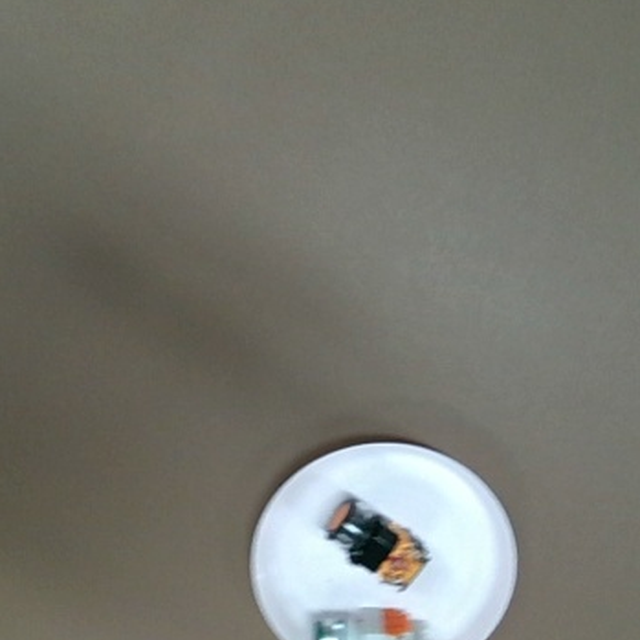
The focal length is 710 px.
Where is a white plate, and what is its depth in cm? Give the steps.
Pixel: (303, 574)
Endpoints: (252, 562), (516, 562)
Apparent span = 516 - 252 = 264 px
Real span ~ 18.7 cm
Depth = focal length * real span / apparent span = 710 * 18.7 / 264 = 50.3 cm
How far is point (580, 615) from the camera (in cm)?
51.9
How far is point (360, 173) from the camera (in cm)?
46.0
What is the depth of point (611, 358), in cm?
47.6
